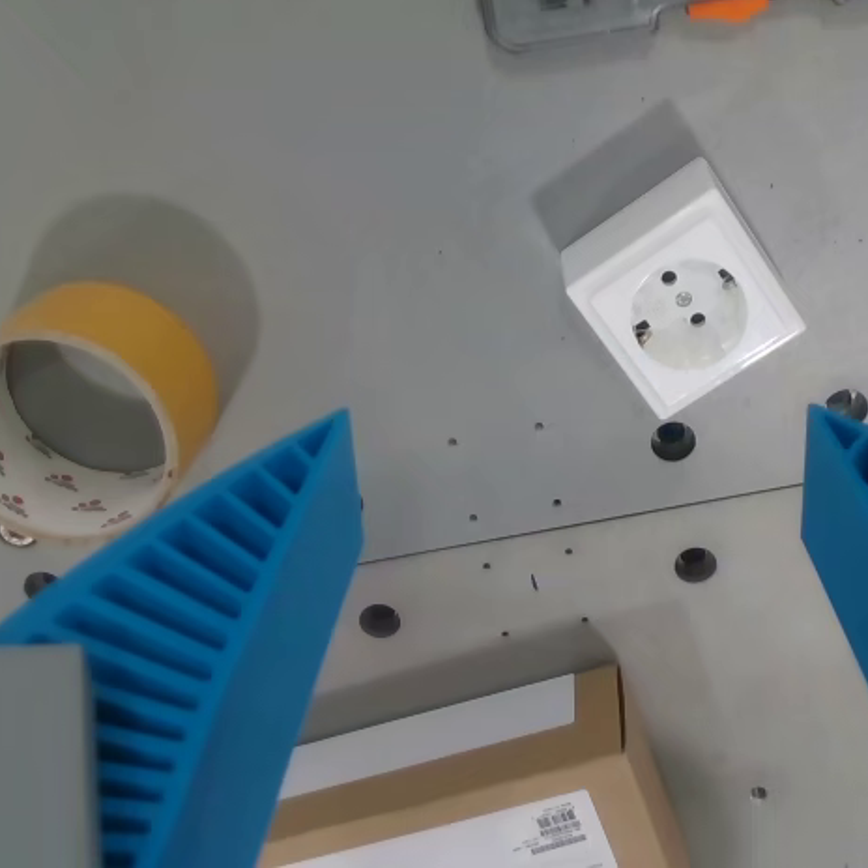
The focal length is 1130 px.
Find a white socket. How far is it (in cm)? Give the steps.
Location: (672, 279)
Edges: (625, 209), (732, 374)
Span in the image = sqrt((732 - 625)^2 + (374 - 209)^2) = 197 px
Real span ≈ 7.1 cm
Depth = focal length * real span / span in the image = 1130 * 7.1 / 197 = 40.7 cm
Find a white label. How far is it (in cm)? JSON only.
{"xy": [556, 831], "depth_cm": 47.0}
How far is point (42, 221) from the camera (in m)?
0.419
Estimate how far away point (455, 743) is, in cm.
49.0
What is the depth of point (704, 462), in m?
0.470
